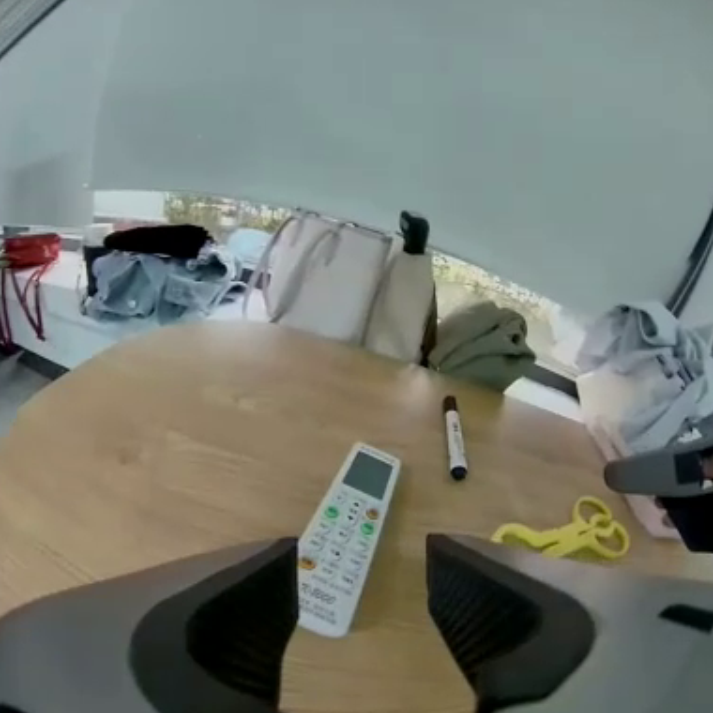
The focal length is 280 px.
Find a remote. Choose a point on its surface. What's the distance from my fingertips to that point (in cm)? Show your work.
Where the fingertips would meet: at (381, 530), depth ≈ 11.0 cm
Remote: at (346, 539), depth ≈ 16.4 cm
Forward = object depth − fingertip depth = 16.4 − 11.0 = 5.4 cm
Right of the fingertips ≈ -1.8 cm
Down from the fingertips ≈ 3.3 cm
Distance = √(forward² + right² + down²) = √(5.4² + (-1.8)² + 3.3²) = 6.6 cm
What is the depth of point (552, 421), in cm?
44.7
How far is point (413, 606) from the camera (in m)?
0.162
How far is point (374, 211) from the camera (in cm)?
57.1
